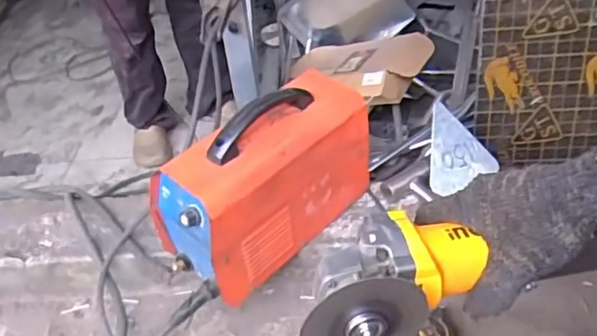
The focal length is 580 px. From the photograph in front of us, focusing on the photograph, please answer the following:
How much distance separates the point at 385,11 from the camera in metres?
1.747

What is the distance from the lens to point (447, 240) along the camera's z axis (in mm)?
446

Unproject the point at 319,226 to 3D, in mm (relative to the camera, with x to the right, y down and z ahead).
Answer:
(35, 94, 936)

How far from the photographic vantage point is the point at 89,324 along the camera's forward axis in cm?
97.9

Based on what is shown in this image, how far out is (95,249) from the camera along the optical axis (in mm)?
954

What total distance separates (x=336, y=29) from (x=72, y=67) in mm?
1084

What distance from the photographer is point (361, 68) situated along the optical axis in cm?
144.4

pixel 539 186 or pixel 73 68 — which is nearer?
pixel 539 186

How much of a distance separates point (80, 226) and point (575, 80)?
0.896 meters

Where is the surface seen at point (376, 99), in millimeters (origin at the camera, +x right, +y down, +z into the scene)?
(194, -169, 1434)

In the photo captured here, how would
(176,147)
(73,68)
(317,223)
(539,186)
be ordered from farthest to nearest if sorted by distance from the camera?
(73,68) → (176,147) → (317,223) → (539,186)

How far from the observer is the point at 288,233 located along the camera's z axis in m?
0.875

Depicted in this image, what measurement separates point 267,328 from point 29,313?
426 mm

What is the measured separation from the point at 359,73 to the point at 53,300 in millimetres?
846

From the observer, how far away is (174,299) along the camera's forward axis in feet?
3.242

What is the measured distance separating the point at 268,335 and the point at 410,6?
44.92 inches

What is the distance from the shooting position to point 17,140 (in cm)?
189.7

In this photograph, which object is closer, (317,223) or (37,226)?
(317,223)

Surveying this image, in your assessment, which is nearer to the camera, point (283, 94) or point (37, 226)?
point (283, 94)

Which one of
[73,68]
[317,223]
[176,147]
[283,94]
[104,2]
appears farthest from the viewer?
[73,68]

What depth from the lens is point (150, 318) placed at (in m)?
0.982

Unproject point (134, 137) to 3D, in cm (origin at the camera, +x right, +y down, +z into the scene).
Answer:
(-51.1, -9.5, 179.6)

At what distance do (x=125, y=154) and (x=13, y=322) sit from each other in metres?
0.859
